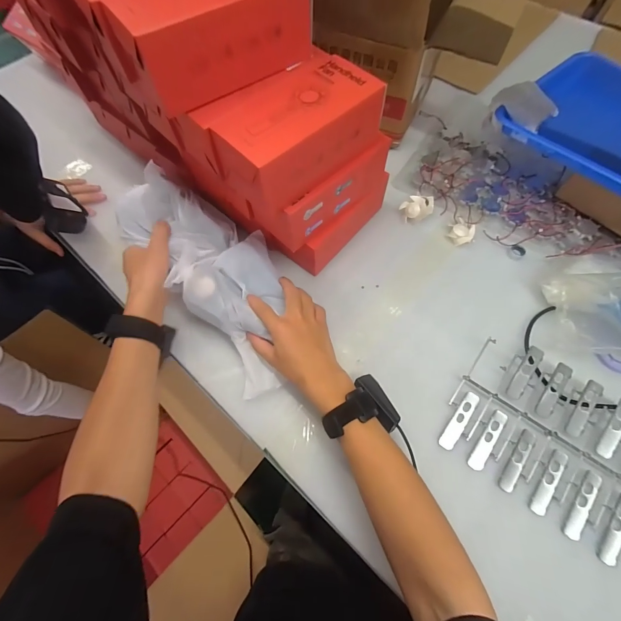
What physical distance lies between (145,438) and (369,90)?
1.453 ft

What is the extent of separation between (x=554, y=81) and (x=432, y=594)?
2.560 ft

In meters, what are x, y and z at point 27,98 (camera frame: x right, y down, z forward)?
(-0.617, -0.462, 0.709)

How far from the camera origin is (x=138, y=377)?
1.157ft

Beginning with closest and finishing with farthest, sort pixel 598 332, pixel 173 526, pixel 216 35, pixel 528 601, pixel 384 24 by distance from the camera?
pixel 216 35 < pixel 528 601 < pixel 598 332 < pixel 384 24 < pixel 173 526

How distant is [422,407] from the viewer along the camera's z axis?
0.417 meters

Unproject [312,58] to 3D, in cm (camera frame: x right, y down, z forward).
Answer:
(0.2, -29.6, 38.2)

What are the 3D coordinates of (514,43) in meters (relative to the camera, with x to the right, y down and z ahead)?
(0.513, -0.672, 0.817)

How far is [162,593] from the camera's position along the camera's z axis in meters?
0.593

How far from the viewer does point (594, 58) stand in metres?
0.536

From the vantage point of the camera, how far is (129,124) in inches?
22.12

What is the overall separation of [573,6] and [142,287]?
6.580 feet

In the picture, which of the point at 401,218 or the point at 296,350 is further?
the point at 401,218

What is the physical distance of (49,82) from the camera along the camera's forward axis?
0.769m

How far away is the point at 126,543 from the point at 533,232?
0.661m

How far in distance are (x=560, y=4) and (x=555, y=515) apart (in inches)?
77.41

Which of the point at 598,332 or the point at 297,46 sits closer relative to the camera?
the point at 297,46

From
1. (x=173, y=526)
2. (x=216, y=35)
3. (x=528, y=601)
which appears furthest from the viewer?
(x=173, y=526)

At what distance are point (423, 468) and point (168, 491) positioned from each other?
752 mm

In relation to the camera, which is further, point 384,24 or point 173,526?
point 173,526

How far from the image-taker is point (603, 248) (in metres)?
0.508

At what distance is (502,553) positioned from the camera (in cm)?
35.7

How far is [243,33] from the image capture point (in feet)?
1.048
